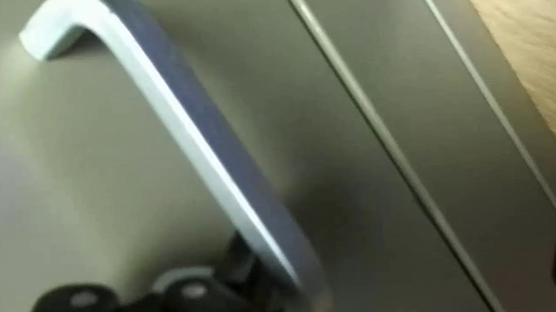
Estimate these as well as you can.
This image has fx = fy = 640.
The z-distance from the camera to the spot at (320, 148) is 21 centimeters.
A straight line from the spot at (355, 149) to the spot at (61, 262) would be 12 centimeters long.
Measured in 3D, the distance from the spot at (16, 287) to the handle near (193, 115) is 5 centimeters.
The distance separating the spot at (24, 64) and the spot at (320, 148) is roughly 10 centimeters.
